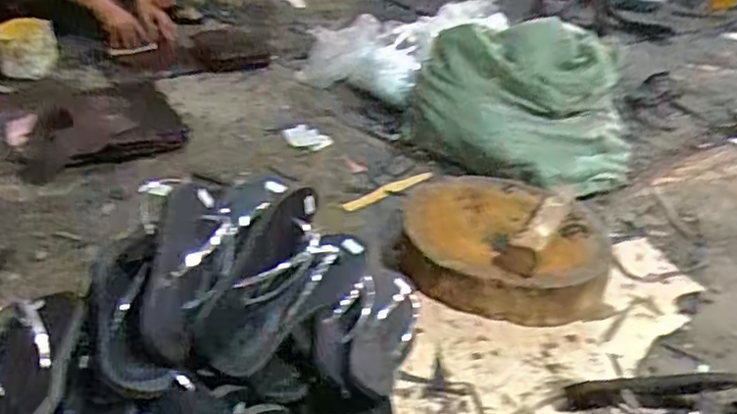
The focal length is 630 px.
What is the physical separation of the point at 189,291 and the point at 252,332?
90 millimetres

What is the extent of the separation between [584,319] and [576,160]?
0.545 metres

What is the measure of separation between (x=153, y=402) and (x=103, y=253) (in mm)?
511

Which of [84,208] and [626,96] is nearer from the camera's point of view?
[84,208]

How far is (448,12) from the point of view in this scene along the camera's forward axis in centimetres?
212.7

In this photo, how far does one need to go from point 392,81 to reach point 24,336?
1.305 meters

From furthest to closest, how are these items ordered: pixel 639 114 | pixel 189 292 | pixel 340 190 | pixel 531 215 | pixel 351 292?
pixel 639 114
pixel 340 190
pixel 531 215
pixel 351 292
pixel 189 292

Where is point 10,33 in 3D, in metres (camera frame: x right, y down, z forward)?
(-0.869, -0.420, 1.548)

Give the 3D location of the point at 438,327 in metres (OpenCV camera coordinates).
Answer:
(0.108, 0.184, 0.970)

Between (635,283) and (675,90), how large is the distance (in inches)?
47.84

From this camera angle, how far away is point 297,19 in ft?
6.720

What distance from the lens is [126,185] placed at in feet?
3.942

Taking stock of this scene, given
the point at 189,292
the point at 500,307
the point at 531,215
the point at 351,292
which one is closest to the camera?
the point at 189,292

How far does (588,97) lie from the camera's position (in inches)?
59.49

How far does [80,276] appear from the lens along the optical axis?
1.028m

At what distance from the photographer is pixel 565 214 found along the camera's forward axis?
43.57 inches

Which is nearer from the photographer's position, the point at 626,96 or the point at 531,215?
the point at 531,215

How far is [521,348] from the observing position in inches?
37.64

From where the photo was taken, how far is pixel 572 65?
4.918 feet

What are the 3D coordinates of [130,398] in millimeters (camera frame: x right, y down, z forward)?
(-229, 185, 619)

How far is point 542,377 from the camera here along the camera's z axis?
91.2cm

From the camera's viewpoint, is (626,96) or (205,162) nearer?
(205,162)

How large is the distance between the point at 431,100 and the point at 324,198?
444mm
